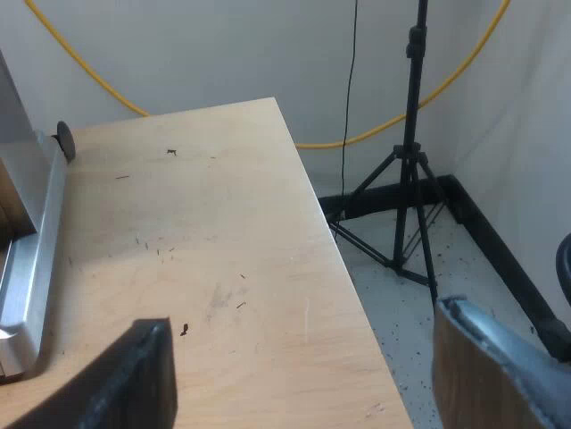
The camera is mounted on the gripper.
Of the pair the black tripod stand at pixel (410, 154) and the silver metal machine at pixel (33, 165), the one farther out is the black tripod stand.
